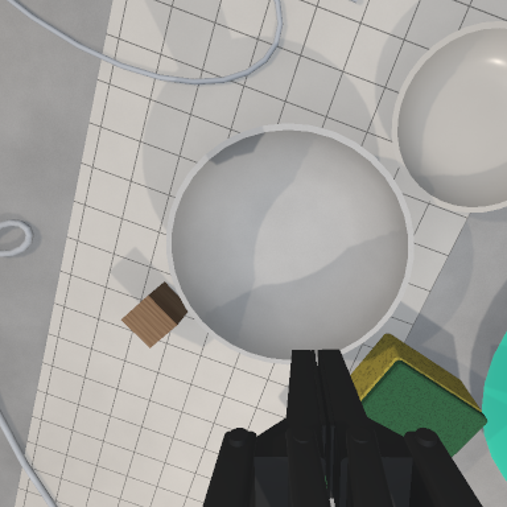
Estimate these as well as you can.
### what in-plane offset gets the end effector aligned with the bowl at pixel (486, 116) in the wrist cam view
[a] right 9.8 cm, up 10.4 cm [b] left 9.8 cm, up 10.4 cm [c] left 9.8 cm, down 10.4 cm [d] right 9.8 cm, down 10.4 cm
a

### Exercise: find the lateral displacement from the fingertips to the block at pixel (156, 314).
[a] left 9.0 cm [b] right 9.0 cm
a

### Along the hand's own axes, what displacement gets it to the bowl at pixel (289, 242)?
[a] left 0.9 cm, up 3.2 cm, forward 9.8 cm [b] left 0.9 cm, down 3.2 cm, forward 9.8 cm
a

### The point at (169, 206) vs. the point at (86, 69) — which is nearer the gripper?
[a] the point at (169, 206) [b] the point at (86, 69)
a

### For the next grasp on the point at (407, 361), shift left or shift right?
[a] right [b] left
a

### How much approach distance remains between the fingertips and the bowl at pixel (486, 116)?
[a] 15.5 cm [b] 47.7 cm [c] 27.2 cm [d] 8.8 cm
d

